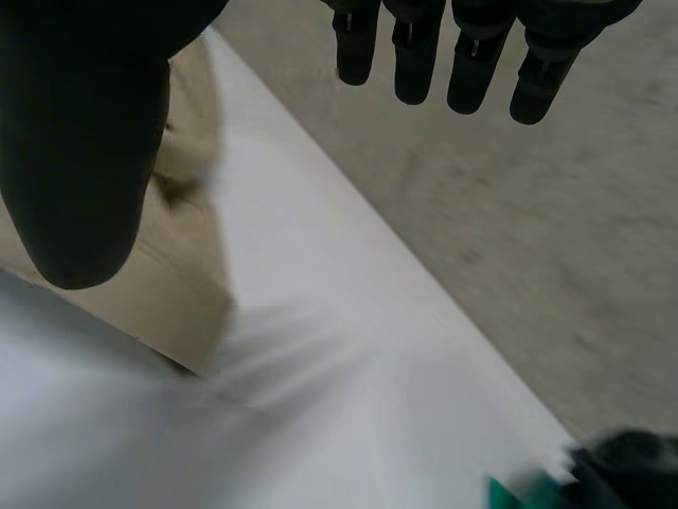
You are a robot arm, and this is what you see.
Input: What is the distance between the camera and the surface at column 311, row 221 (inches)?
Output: 20.7
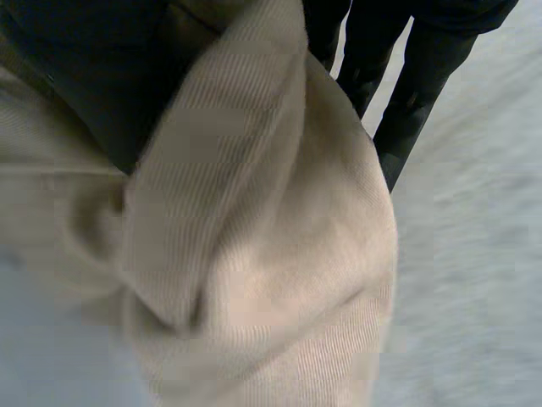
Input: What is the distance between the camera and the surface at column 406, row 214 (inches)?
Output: 21.9
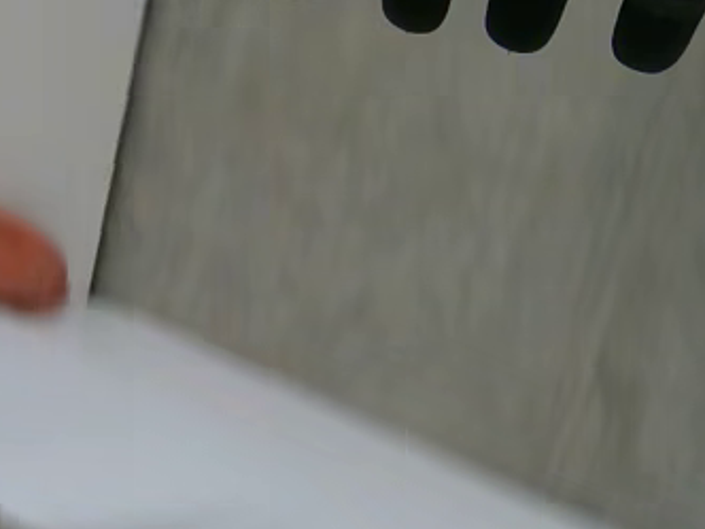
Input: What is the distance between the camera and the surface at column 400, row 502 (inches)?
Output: 23.1
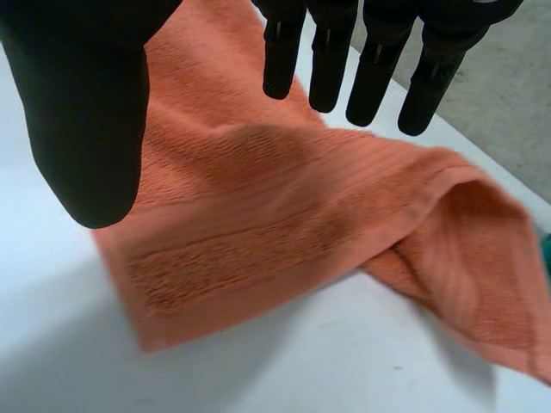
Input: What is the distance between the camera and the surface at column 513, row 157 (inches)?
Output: 23.7
